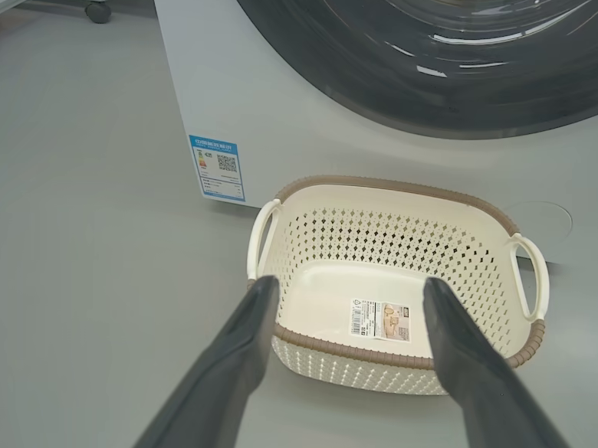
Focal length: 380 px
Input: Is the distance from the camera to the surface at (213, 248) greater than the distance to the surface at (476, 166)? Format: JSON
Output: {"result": true}
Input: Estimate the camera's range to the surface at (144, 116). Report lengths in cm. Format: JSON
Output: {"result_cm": 79.5}
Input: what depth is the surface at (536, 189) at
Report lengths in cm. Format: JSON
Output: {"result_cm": 41.3}
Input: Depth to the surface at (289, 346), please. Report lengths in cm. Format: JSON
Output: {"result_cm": 32.3}
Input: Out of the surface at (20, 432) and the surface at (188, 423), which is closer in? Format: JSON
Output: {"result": "surface at (188, 423)"}
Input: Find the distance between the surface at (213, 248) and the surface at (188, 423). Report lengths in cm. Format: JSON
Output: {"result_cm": 50.4}
